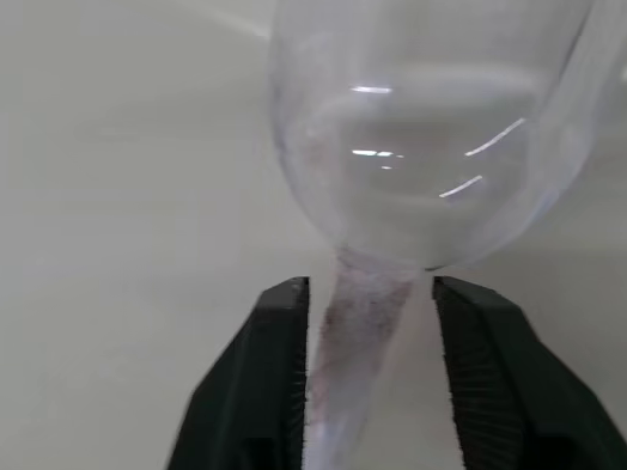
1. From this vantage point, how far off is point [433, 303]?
Depth: 10 centimetres.
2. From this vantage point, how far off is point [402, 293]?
Depth: 10 centimetres.
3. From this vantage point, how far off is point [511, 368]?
Depth: 7 centimetres.
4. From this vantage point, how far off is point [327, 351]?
Depth: 10 centimetres.
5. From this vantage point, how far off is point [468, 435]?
Depth: 8 centimetres.
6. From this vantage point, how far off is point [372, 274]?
Depth: 10 centimetres.
